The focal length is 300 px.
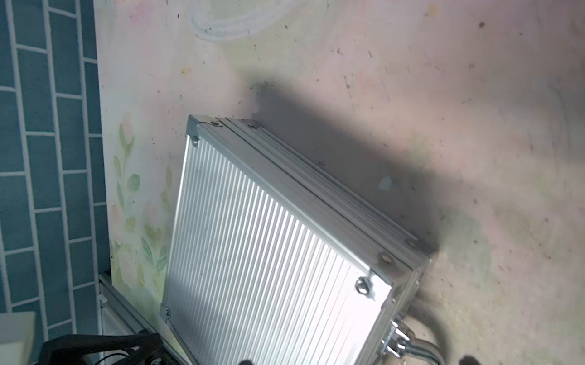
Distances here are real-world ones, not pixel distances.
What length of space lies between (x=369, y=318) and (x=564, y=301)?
0.11m

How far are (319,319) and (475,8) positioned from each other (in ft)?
0.64

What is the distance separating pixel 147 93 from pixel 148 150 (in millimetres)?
74

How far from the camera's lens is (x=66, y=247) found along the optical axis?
2.140 ft

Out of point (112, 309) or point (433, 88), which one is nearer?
point (433, 88)

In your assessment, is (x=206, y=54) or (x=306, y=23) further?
(x=206, y=54)

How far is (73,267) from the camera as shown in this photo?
66.6cm

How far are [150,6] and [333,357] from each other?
44.1cm

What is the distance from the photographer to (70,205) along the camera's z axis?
0.64m

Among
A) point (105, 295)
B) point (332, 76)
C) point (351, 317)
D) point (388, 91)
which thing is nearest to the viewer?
point (351, 317)

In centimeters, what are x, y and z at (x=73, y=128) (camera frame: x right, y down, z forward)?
(-37.2, -8.7, 61.4)

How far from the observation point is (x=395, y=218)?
0.681ft

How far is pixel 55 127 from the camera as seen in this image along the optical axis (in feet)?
1.96

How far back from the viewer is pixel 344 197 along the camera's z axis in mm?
220

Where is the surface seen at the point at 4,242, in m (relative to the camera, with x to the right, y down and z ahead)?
(-0.465, 0.094, 0.595)

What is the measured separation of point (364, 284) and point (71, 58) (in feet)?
2.09

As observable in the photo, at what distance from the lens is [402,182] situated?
0.20 meters

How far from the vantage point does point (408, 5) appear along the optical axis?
0.624 ft

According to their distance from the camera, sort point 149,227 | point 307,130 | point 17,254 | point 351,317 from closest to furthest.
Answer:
point 351,317 < point 307,130 < point 149,227 < point 17,254

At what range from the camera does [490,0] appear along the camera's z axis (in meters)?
0.16

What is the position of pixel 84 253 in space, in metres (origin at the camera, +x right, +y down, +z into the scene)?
(-0.396, 0.131, 0.674)

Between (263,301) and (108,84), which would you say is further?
(108,84)

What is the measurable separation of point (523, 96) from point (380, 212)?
11.1 cm
